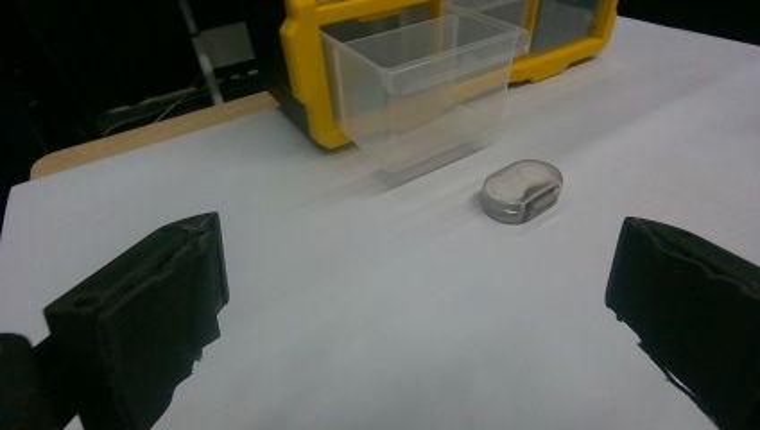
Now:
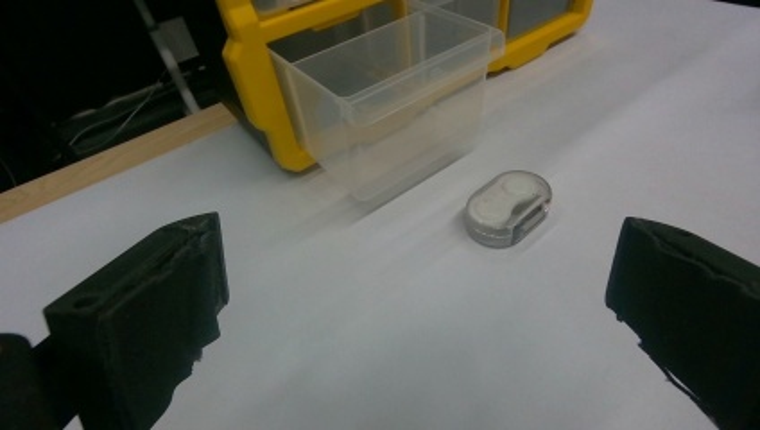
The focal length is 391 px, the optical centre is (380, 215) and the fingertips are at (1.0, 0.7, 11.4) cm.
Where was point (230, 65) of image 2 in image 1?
[285, 41]
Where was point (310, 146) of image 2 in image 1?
[346, 126]
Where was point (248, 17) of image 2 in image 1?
[307, 1]
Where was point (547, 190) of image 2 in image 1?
[559, 179]
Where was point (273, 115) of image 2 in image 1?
[316, 91]
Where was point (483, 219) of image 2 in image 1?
[498, 196]
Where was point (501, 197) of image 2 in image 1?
[515, 180]
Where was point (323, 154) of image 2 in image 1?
[357, 135]
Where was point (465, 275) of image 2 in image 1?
[477, 243]
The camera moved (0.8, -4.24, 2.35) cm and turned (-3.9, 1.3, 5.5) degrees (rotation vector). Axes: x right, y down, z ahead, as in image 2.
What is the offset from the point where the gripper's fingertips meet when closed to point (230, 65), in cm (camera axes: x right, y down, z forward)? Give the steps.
In image 1: (285, 41)
Lens distortion: small
Without the rotation = (285, 41) rotated by (3.9, -1.3, -5.5) degrees = (254, 18)
Parallax in y = 18 - 65 = -47 px
Pixels from centre = 18 - 215 = -197 px
Depth = (focal length * move down - pixels from centre * move ahead) / parallax = (391 * (-4.24) - (-197) * 2.35) / (-47) = (-1657.84 - (-462.95)) / (-47) = -1194.89 / (-47) = 25.4 cm
Right of the camera ~ -9.9 cm
Down from the camera ~ -9.9 cm
Offset = (right, down, depth) - fingertips = (-9.9, -9.9, 25.4) - (1.0, 0.7, 11.4) = (-10.9, -10.6, 14.0) cm
Between the fingers? no
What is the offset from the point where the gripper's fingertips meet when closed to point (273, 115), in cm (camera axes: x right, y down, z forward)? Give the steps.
In image 1: (316, 91)
Lens distortion: small
Without the rotation = (316, 91) rotated by (3.9, -1.3, -5.5) degrees = (292, 68)
Parallax in y = 68 - 115 = -47 px
Pixels from centre = 68 - 215 = -147 px
Depth = (focal length * move down - pixels from centre * move ahead) / parallax = (391 * (-4.24) - (-147) * 2.35) / (-47) = (-1657.84 - (-345.45)) / (-47) = -1312.39 / (-47) = 27.9 cm
Right of the camera = (x - centre x) * depth / focal length = (273 - 380) * 27.9 / 391 = -7.6 cm
Down from the camera = (y - centre y) * depth / focal length = (115 - 215) * 27.9 / 391 = -7.1 cm
Offset = (right, down, depth) - fingertips = (-7.6, -7.1, 27.9) - (1.0, 0.7, 11.4) = (-8.6, -7.8, 16.5) cm
Between the fingers? no
